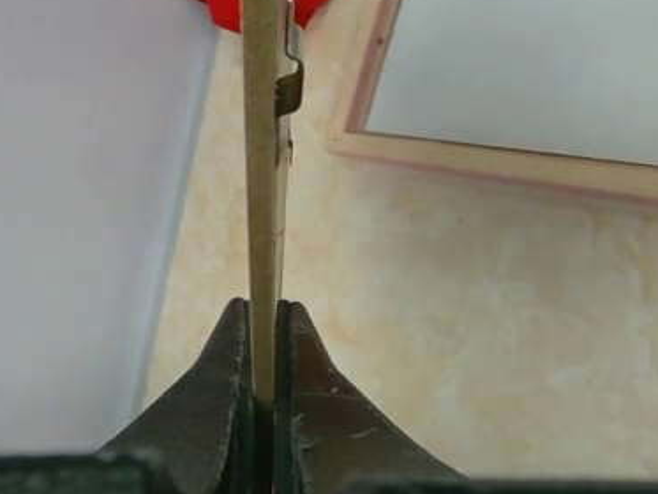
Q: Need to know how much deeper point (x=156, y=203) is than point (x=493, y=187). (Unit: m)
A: 0.225
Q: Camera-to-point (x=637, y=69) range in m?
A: 0.467
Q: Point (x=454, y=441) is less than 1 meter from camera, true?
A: Yes
